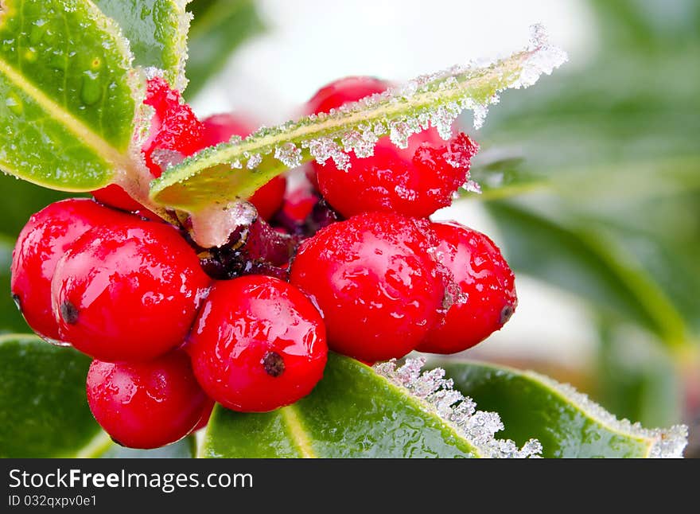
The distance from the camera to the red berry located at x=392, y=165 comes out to 73 mm.
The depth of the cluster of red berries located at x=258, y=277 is 69 mm.
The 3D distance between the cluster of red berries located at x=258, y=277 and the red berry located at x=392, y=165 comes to 11 mm.
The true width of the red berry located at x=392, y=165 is 8 mm.
